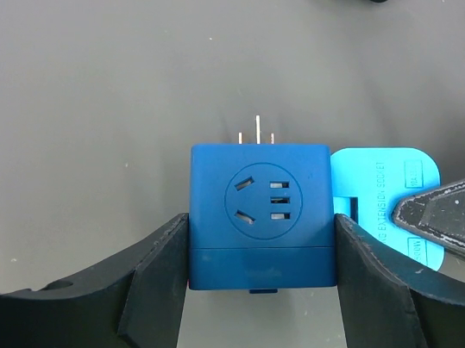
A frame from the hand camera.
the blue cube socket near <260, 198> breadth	5.6 cm
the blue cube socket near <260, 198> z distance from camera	13.3 cm
